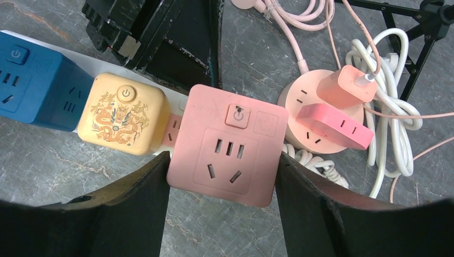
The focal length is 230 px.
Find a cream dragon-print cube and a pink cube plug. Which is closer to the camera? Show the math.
Cream dragon-print cube: pixel (120, 115), depth ≈ 17.5 cm
Pink cube plug: pixel (225, 144), depth ≈ 12.7 cm
Compare the depths: 12.7 < 17.5
Closer: pink cube plug
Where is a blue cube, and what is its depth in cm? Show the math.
Pixel: (37, 88)
Endpoints: (25, 122), (49, 48)
Apparent size = √((49 - 25)² + (122 - 48)²) = 78 px
Real size ≈ 5.8 cm
Distance = focal length × real size / apparent size = 230 × 5.8 / 78 = 17.1 cm
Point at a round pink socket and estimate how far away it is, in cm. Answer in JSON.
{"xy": [300, 101], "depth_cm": 26.6}
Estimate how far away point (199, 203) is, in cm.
26.5
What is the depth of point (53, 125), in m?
0.187
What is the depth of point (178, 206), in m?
0.261
